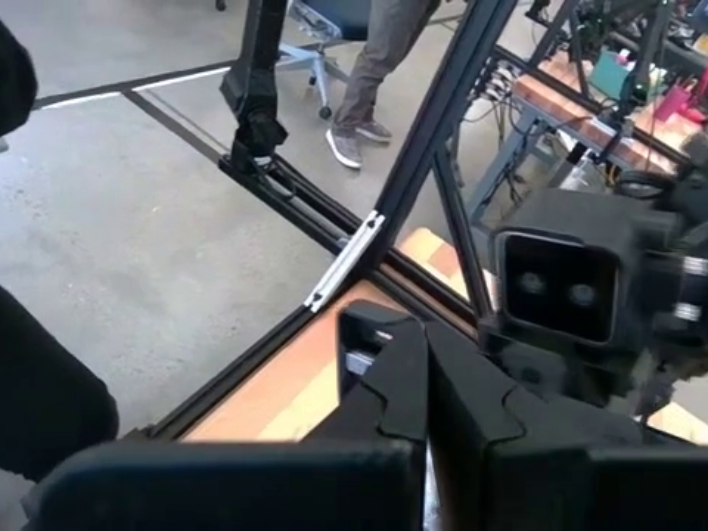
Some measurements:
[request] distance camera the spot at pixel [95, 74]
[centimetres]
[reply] The depth of the spot at pixel [95, 74] is 233.9 cm.
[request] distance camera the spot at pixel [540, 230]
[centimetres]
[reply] The depth of the spot at pixel [540, 230] is 16.3 cm.
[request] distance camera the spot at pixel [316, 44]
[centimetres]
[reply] The depth of the spot at pixel [316, 44] is 311.4 cm.
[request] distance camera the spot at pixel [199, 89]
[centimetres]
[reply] The depth of the spot at pixel [199, 89] is 255.4 cm.
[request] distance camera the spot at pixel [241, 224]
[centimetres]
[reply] The depth of the spot at pixel [241, 224] is 193.8 cm.
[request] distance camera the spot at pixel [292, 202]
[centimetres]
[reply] The depth of the spot at pixel [292, 202] is 73.8 cm.
